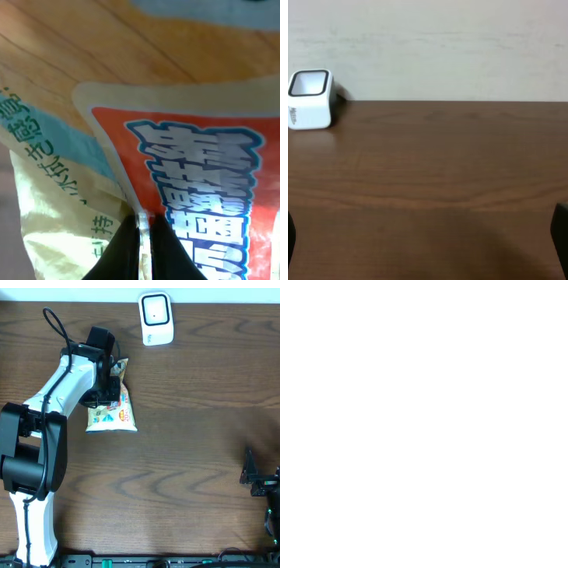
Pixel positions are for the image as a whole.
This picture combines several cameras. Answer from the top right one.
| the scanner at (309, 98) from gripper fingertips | 17 inches |
